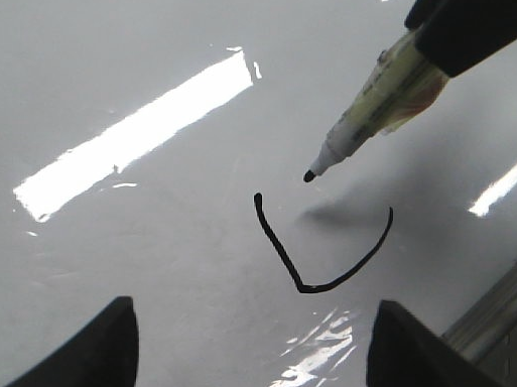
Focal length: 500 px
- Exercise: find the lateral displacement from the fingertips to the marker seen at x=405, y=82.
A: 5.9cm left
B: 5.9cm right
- B
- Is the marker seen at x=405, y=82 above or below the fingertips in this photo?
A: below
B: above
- B
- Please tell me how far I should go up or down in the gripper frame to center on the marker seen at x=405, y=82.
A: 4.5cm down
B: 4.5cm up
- B
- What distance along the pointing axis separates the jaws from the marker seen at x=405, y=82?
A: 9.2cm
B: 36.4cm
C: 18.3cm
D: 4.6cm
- A
